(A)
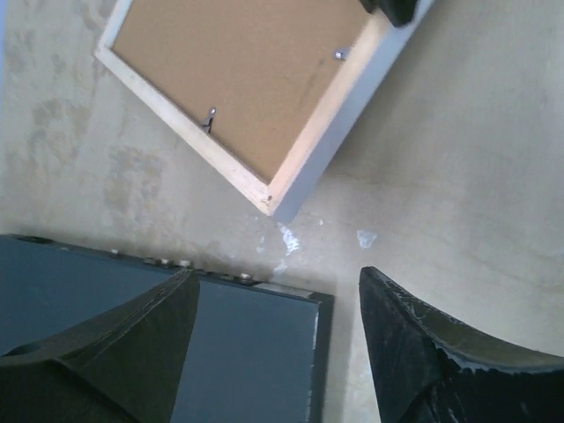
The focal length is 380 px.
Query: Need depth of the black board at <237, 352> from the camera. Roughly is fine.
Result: About 32 cm.
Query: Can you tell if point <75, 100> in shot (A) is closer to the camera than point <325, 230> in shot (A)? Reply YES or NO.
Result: NO.
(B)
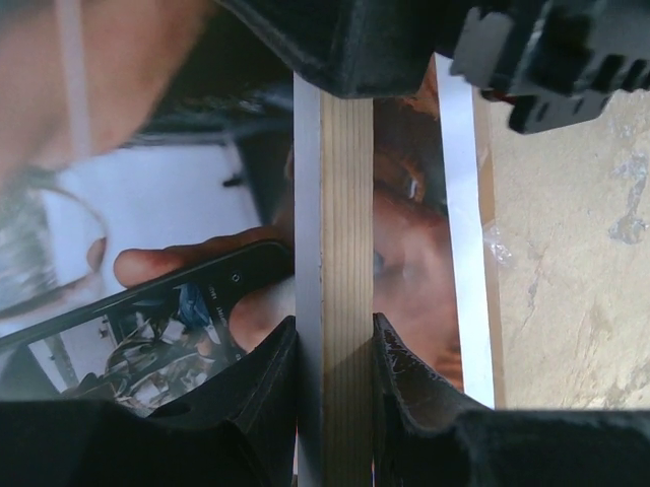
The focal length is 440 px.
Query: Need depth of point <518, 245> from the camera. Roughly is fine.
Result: About 23 cm.
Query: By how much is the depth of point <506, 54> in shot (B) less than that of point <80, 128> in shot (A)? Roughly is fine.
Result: 41 cm.
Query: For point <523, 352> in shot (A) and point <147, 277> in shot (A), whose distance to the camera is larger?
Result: Point <147, 277> in shot (A).
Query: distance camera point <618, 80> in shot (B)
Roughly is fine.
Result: About 7 cm.
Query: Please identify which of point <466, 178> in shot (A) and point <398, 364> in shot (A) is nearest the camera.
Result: Point <398, 364> in shot (A).
